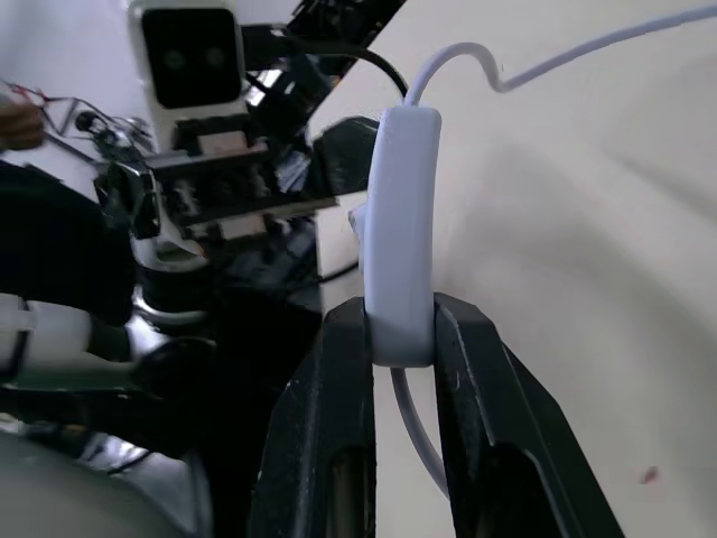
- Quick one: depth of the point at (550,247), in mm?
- Around 231 mm.
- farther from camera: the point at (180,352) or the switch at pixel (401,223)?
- The point at (180,352) is further away.
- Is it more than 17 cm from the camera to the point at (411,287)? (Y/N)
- N.
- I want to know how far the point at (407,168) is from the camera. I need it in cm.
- 9.0 cm from the camera.
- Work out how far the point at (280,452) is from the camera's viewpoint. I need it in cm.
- Around 5.9 cm.
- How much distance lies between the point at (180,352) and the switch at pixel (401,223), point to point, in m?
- roughly 0.331 m
